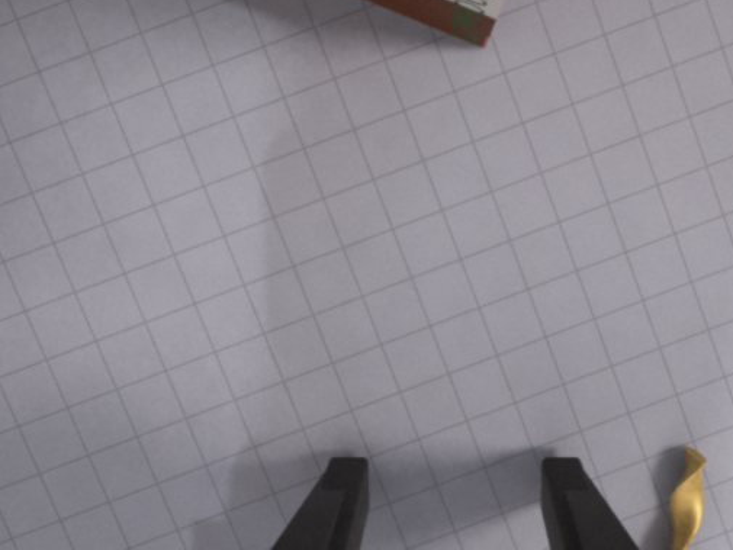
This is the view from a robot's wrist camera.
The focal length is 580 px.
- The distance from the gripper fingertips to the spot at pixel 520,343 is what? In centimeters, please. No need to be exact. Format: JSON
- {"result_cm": 3}
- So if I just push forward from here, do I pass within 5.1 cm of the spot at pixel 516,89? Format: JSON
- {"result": false}
